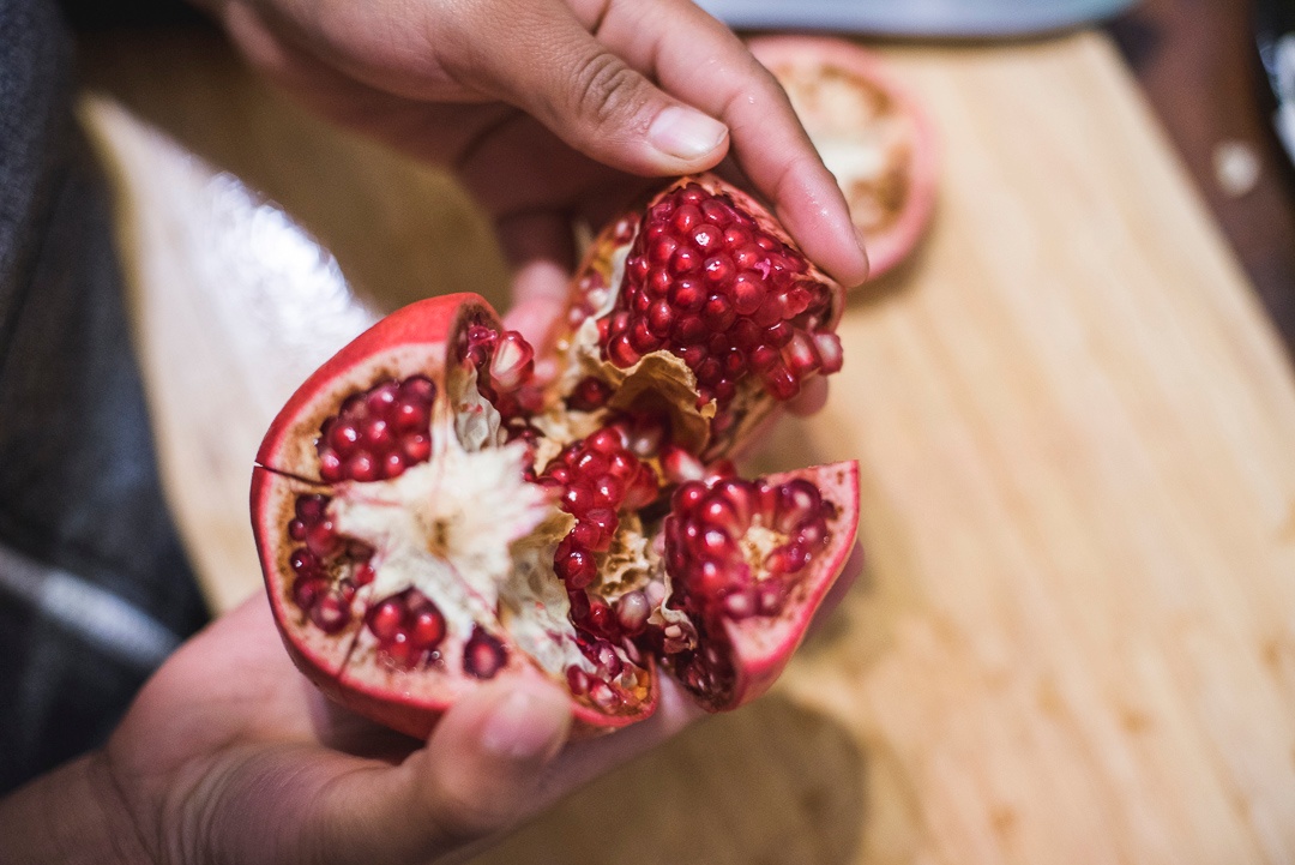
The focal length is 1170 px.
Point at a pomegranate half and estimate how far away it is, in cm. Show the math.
Position in the image: (562, 484)
Edges: (277, 623), (837, 354)
Span in the image = √((837 − 277)² + (623 − 354)²) = 621 px
Physical span ≈ 11.8 cm
Distance = focal length × physical span ÷ span in the image = 1170 × 11.8 ÷ 621 = 22.2 cm
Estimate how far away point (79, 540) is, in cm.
31.3
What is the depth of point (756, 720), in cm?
30.3
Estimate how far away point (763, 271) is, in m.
0.223
